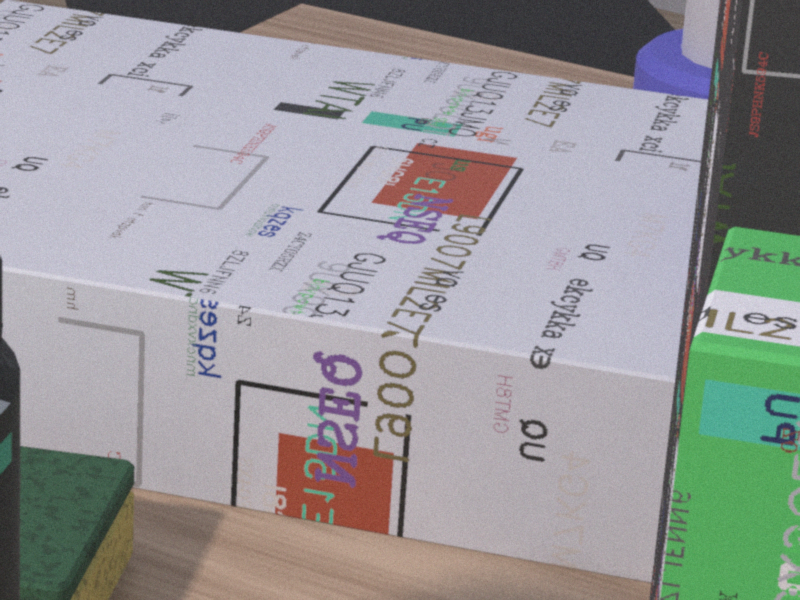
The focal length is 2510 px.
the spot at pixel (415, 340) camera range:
56.6 cm
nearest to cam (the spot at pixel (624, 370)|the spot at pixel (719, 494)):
the spot at pixel (719, 494)
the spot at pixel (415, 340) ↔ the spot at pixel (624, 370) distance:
4.8 cm
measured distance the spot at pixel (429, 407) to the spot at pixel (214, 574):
6.2 cm
